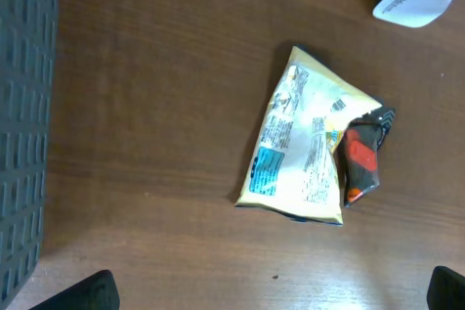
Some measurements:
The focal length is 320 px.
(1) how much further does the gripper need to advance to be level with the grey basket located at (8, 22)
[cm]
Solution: I'd say 17.6 centimetres.
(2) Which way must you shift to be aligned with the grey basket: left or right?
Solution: Left, I think.
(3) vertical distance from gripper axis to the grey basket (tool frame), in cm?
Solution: You need 7.0 centimetres up.
